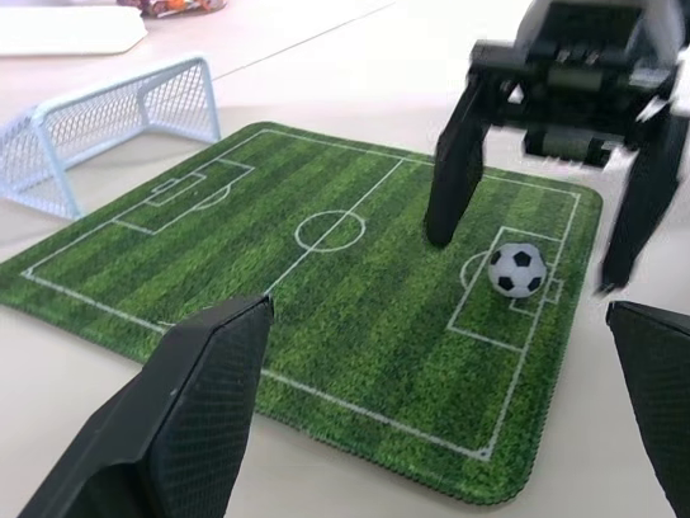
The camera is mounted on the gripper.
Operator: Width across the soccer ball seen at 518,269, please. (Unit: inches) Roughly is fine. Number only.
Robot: 1
